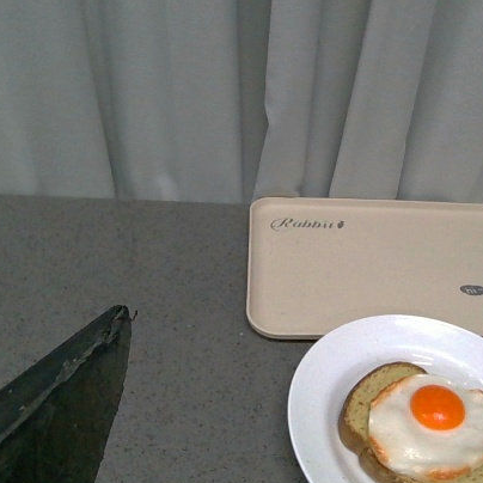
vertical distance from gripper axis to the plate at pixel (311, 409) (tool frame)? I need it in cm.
down by 23.7 cm

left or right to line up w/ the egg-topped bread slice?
right

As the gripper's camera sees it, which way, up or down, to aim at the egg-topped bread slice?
down

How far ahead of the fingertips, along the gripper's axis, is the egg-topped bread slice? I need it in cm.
13.8 cm

